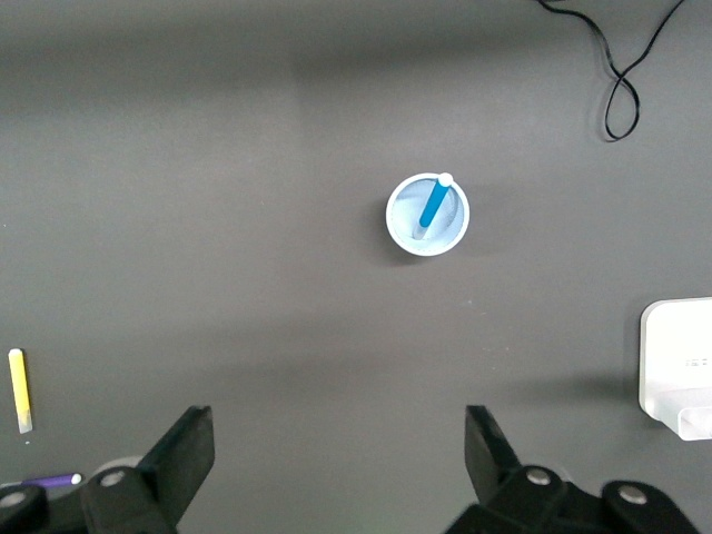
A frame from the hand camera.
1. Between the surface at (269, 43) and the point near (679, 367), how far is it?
About 69.2 centimeters.
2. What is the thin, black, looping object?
It is a cable.
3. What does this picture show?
A plain grey surface is seen from above with a few small items on it, including a round white container holding a blue pen-like object, and black gripper parts along the bottom edge.
